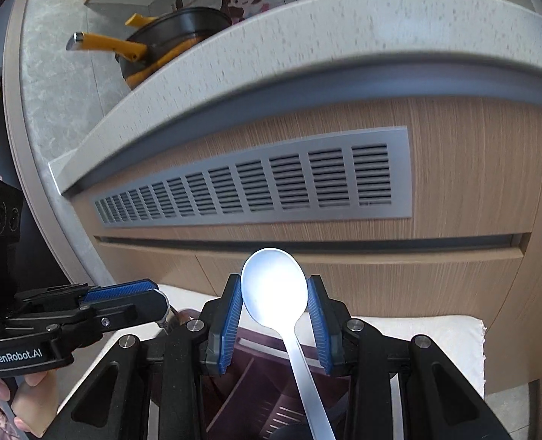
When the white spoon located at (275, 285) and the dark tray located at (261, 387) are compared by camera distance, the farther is the dark tray.
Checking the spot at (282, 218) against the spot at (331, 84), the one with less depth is the spot at (331, 84).
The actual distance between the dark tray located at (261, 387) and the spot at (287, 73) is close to 25 centimeters.
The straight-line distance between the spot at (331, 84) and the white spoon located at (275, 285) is 15 centimeters.
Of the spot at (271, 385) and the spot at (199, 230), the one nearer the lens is the spot at (271, 385).
